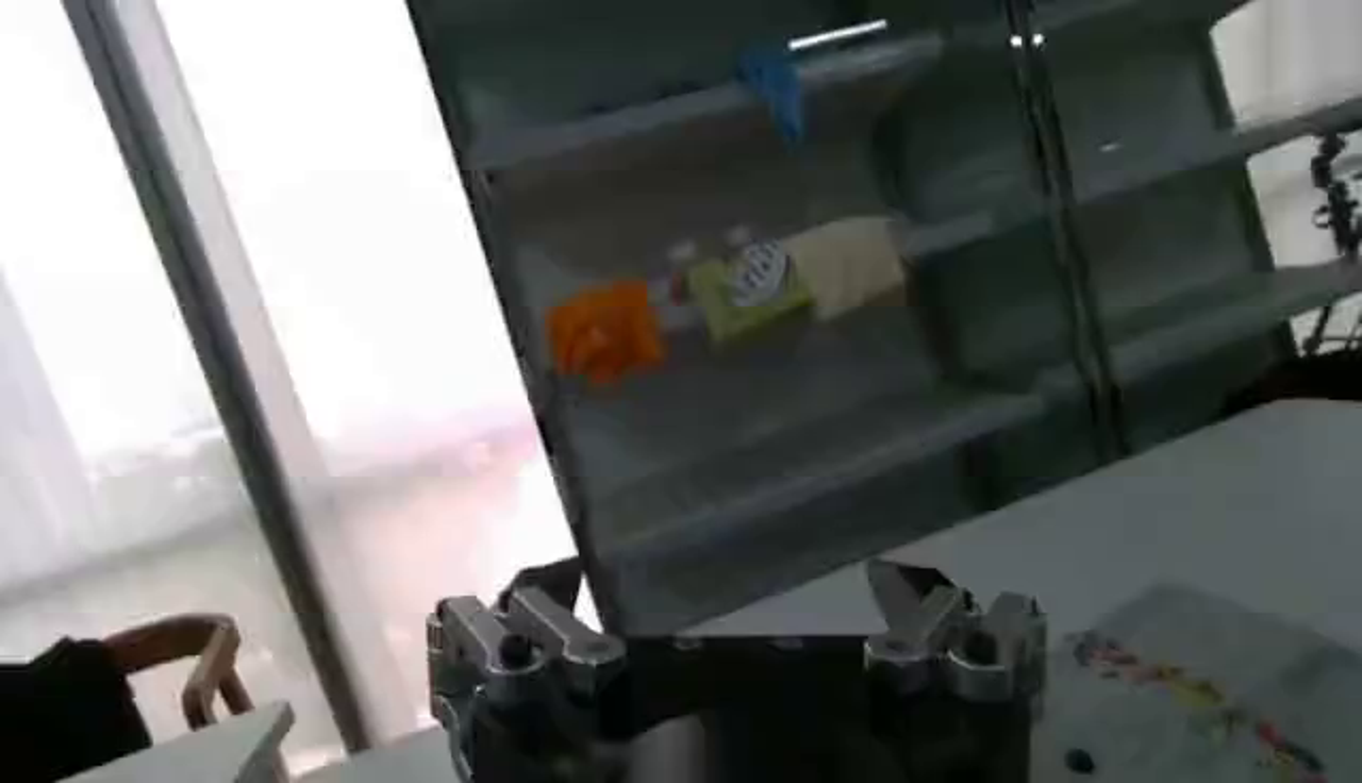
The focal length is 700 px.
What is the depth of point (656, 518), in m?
1.275
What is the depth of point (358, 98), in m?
1.611
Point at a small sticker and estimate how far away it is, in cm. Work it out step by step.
Pixel: (758, 271)
Edge pixels: (760, 243), (760, 305)
Apparent size = 305 - 243 = 62 px
Physical size ~ 11.1 cm
Depth = focal length * physical size / apparent size = 700 * 11.1 / 62 = 125.3 cm
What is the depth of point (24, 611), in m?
1.601
